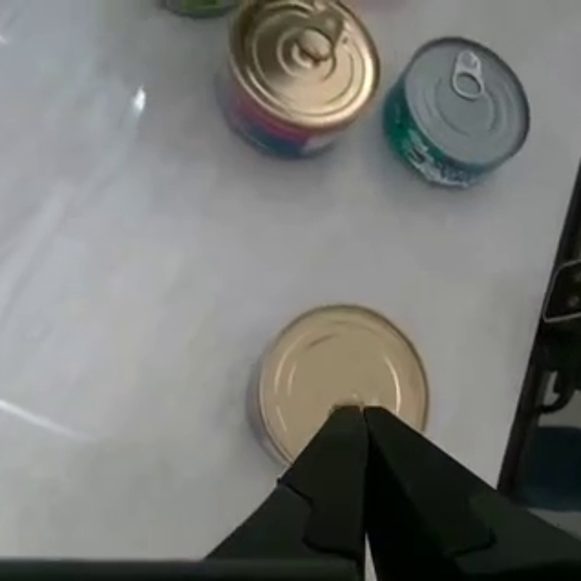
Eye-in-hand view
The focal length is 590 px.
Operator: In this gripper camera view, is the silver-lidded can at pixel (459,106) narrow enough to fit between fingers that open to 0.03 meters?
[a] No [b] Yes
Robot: a
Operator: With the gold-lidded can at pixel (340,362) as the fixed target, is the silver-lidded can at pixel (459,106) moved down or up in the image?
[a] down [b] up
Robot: a
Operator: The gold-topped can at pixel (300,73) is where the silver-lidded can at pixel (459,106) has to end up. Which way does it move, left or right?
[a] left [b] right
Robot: a
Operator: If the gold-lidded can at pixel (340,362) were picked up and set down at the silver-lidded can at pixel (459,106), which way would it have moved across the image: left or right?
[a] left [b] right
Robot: b
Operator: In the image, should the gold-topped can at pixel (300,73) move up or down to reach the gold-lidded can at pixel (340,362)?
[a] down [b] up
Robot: a
